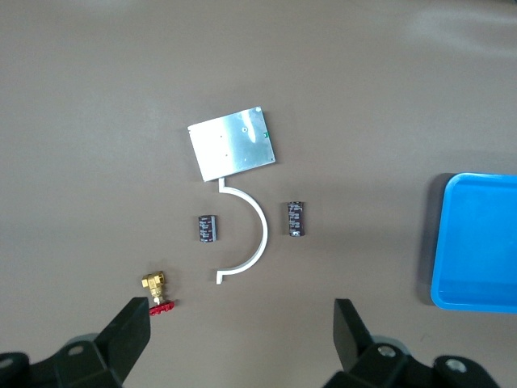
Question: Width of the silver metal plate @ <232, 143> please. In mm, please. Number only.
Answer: 129

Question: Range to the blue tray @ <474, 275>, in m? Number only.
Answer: 0.62

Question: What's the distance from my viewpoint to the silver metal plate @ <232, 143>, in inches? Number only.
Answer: 21

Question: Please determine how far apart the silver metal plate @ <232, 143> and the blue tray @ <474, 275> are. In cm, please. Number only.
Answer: 54

